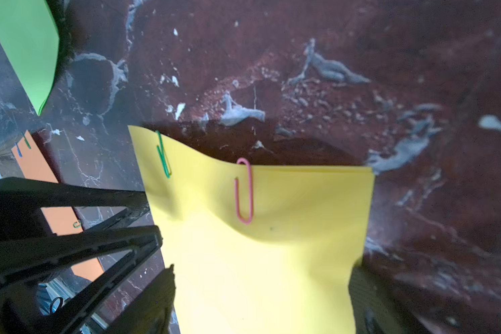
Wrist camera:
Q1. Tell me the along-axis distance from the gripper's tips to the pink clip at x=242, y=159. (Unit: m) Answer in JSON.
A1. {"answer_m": 0.033}

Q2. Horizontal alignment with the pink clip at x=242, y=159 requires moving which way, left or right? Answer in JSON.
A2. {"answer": "left"}

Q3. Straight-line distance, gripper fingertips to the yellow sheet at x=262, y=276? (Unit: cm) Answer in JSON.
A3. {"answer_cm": 3.0}

